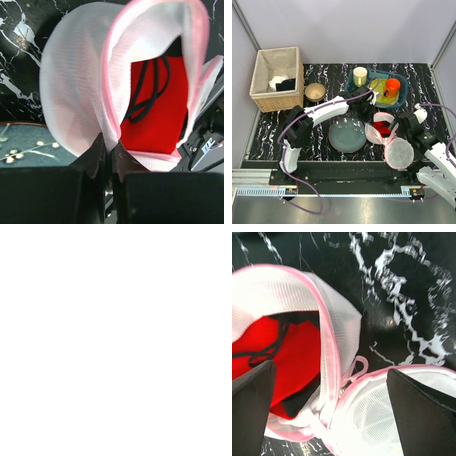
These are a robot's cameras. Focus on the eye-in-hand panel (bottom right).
(1) Depth estimate for the lid at (369,421), please.
(1) 9.9 cm
(2) 21.2 cm
(3) 2.1 cm
(4) 4.6 cm
Solution: (2)
(2) Can you estimate how far pixel (326,370) is from the bra at (287,352)?
(1) 5.5 cm
(2) 11.8 cm
Solution: (1)
(3) In terms of distance from the camera, by what margin does pixel (376,333) exceed the bra at (287,352)?
(1) 6.6 cm
(2) 4.3 cm
Solution: (2)
(4) From the camera, how far is pixel (314,321)?
(1) 22.1 cm
(2) 10.6 cm
(3) 46.3 cm
Solution: (1)
(5) How much farther off is pixel (405,260) than pixel (326,370)?
(1) 5.7 cm
(2) 9.4 cm
(3) 15.3 cm
(4) 3.5 cm
Solution: (1)
